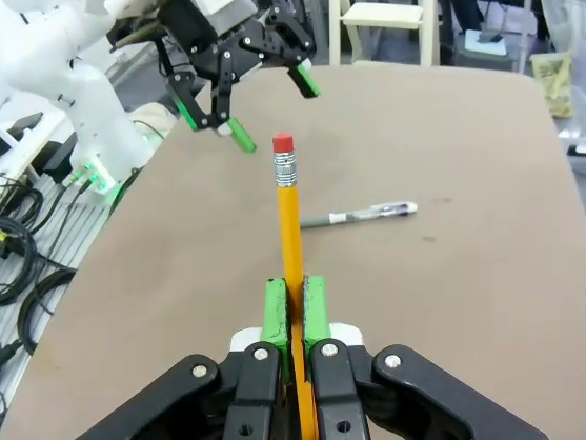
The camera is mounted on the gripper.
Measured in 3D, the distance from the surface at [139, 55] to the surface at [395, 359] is 354.0 centimetres.
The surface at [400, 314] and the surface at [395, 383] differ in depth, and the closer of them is the surface at [395, 383].
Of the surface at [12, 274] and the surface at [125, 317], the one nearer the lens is the surface at [125, 317].
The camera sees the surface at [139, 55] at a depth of 298.5 centimetres.
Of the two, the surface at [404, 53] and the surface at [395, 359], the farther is the surface at [404, 53].
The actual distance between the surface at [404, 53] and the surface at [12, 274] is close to 236.1 centimetres.
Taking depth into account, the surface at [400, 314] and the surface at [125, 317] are 27.5 centimetres apart.
